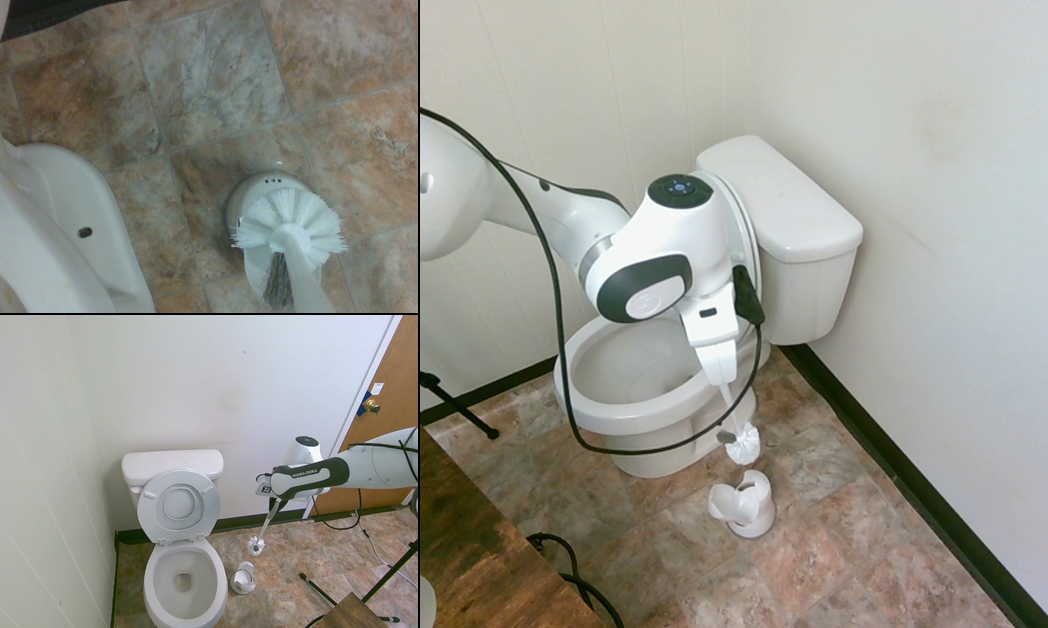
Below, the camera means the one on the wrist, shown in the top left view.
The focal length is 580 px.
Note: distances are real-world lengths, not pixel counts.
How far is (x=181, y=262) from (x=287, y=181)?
24.2 centimetres

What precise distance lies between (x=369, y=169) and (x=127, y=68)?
0.39 metres

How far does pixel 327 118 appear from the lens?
838mm

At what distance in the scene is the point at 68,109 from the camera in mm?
877

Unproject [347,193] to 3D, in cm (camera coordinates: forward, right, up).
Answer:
(81.9, 19.6, -5.2)

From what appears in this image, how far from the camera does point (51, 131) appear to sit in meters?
0.88

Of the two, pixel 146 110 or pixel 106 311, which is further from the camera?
pixel 146 110

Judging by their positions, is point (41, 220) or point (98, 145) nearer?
point (41, 220)

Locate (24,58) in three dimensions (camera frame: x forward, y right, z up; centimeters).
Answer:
(89.4, -28.0, 14.8)

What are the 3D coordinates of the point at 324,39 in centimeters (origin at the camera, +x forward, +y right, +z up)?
(85.4, 17.0, 17.1)

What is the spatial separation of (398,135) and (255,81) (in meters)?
0.22

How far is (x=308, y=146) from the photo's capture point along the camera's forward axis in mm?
835

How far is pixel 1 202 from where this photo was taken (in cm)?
48.0

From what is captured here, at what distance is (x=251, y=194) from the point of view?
0.67m

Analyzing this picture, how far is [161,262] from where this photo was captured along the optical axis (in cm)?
83.1

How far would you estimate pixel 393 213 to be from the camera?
80.9 cm

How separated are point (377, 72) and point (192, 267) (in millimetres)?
389

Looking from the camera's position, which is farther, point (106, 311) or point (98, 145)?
point (98, 145)

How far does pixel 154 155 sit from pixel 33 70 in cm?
22.9

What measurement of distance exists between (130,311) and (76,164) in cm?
22.5

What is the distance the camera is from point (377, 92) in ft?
2.75
